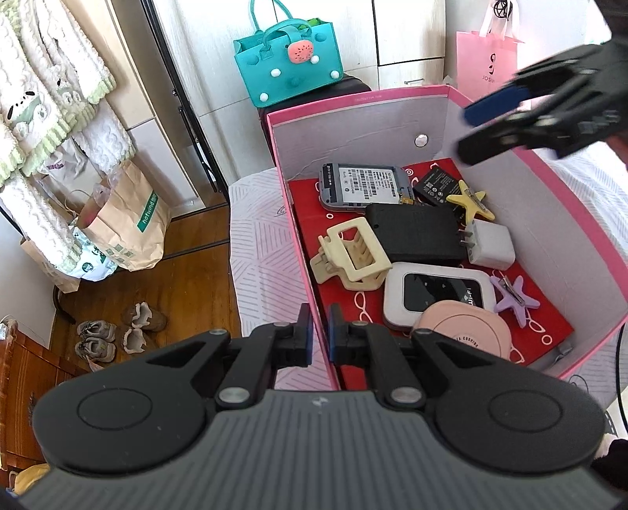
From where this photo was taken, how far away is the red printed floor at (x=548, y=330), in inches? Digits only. 7.0
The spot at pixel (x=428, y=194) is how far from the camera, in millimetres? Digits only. 288
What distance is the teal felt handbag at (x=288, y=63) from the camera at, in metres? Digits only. 0.711
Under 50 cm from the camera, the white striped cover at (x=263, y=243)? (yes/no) Yes.
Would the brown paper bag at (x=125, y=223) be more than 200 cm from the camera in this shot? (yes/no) No.
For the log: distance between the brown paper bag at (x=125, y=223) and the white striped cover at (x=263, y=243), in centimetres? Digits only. 79.1
